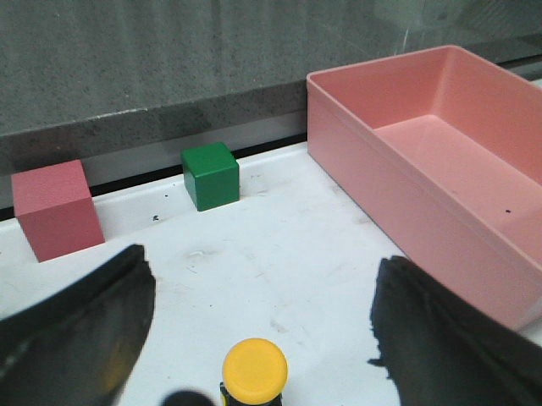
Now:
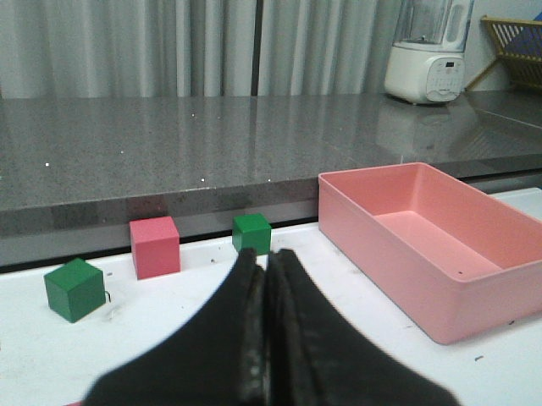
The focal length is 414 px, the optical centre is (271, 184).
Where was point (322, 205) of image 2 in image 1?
[312, 121]
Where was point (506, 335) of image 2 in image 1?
out of view
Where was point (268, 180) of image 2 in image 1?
[231, 90]
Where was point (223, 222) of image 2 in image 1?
[169, 157]
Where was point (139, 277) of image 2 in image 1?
[39, 259]
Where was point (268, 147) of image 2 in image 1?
[231, 32]
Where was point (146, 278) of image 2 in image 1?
[52, 259]
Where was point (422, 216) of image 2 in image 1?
[445, 121]
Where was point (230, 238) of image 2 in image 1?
[182, 180]
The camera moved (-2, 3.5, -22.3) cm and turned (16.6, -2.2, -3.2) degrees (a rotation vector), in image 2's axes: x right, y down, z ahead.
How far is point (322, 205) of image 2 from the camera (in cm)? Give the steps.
Match in image 1: (312, 121)
Lens distortion: small
Corrected for the turn = (312, 121) rotated by (-16.6, 2.2, 3.2) degrees = (328, 245)
Disparity in y = 245 − 205 = 40 px
Pixels from centre = 245 − 184 = 61 px
Depth = (focal length × move down − pixels from centre × move ahead) / disparity = (414 × 3.5 − 61 × (-22.3)) / 40 = (1449 − (-1360.3)) / 40 = 2809.3 / 40 = 70.2 cm
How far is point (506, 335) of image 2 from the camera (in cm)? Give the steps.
Match in image 1: out of view, so can't triangulate
Depth by eye ≈ 52.6 cm
